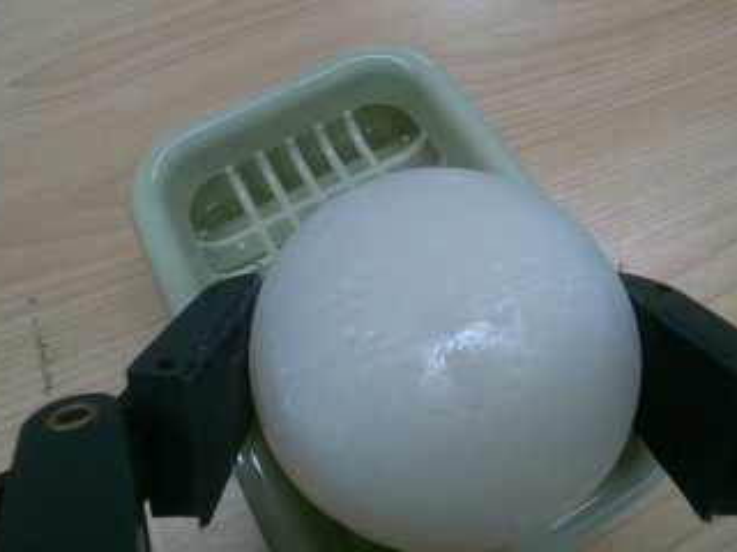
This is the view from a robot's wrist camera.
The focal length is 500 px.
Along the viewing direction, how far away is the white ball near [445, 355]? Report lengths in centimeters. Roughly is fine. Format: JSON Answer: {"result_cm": 7}
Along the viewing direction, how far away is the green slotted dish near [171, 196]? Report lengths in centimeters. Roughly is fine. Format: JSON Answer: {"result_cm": 12}
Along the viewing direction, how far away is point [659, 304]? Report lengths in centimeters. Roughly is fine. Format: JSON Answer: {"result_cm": 8}
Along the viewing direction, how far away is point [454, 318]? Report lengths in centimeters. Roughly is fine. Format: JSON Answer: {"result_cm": 7}
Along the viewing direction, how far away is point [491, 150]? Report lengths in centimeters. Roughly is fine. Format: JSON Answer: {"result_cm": 12}
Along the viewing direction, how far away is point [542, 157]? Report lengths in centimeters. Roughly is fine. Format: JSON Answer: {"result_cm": 15}
